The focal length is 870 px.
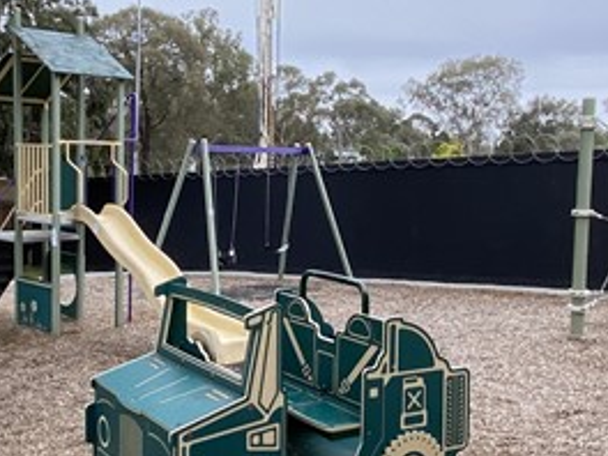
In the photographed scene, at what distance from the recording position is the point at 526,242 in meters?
11.7

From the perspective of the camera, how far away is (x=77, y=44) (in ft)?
28.6

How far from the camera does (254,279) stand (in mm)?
13531

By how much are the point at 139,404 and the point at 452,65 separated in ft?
142

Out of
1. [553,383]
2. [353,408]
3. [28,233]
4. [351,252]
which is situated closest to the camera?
[353,408]

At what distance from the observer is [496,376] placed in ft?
21.2

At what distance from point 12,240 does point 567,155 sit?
22.6 ft

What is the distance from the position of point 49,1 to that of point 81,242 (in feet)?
39.4

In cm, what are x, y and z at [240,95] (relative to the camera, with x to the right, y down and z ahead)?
(-277, -568, 3723)

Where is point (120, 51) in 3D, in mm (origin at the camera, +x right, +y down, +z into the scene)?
(-6949, -6647, 32421)

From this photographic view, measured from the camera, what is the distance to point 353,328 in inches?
133

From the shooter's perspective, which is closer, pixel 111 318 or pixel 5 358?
pixel 5 358

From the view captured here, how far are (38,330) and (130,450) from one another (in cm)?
584

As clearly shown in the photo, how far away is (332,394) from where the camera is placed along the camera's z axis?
3.41m

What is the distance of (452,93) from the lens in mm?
44409

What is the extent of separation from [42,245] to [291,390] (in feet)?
19.8

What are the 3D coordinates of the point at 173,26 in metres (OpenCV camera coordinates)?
(-5.28, -8.10, 34.73)

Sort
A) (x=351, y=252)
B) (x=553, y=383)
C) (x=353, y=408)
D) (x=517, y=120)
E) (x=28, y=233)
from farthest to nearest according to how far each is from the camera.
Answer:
(x=517, y=120) → (x=351, y=252) → (x=28, y=233) → (x=553, y=383) → (x=353, y=408)

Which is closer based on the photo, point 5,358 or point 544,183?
point 5,358

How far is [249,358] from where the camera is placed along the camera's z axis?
9.45ft

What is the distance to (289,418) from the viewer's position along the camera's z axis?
11.1 feet

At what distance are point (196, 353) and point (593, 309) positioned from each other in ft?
24.3

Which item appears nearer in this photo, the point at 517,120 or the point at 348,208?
the point at 348,208
